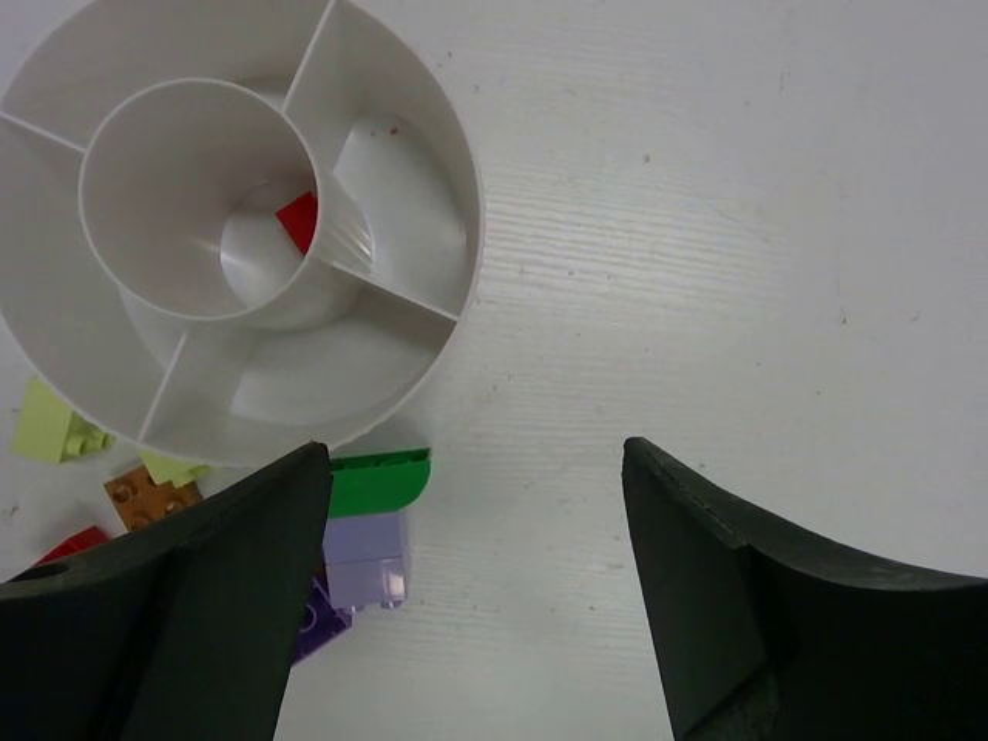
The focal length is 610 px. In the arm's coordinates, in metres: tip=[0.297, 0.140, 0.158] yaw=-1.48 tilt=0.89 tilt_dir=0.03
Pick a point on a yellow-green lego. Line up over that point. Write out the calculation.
Yellow-green lego: pixel (53, 433)
Spot straight below the gripper: (466, 420)
Error right in the picture ≈ -0.165 m
Error up in the picture ≈ -0.002 m
Picture right, in the arm's axes = (cos(yaw), sin(yaw)) = (cos(-1.48), sin(-1.48)) = (0.091, -0.996)
Picture up, in the arm's axes = (-sin(yaw), cos(yaw)) = (0.996, 0.091)
Move = error right × picture right + error up × picture up = -0.165 × (0.091, -0.996) + (-0.002) × (0.996, 0.091) = (-0.017, 0.164) m
Goal = tip + move = (0.297, 0.140) + (-0.017, 0.164) = (0.280, 0.304) m
Distance to move = √((-0.017)² + 0.164²) = 0.165 m
Lined up before the move (within 0.02 m)? 0.165 ≥ 0.02, so no
